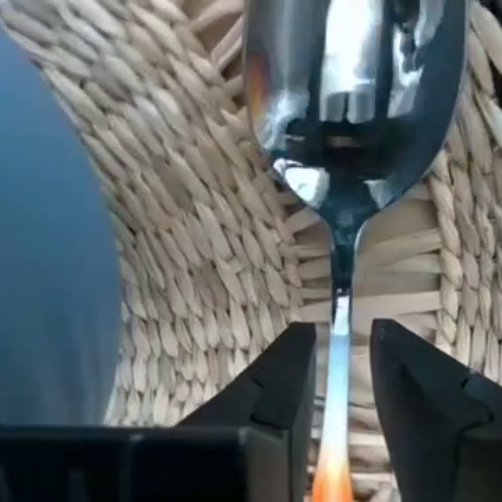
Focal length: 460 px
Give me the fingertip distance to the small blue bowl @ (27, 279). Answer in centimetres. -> It measures 6.8cm.
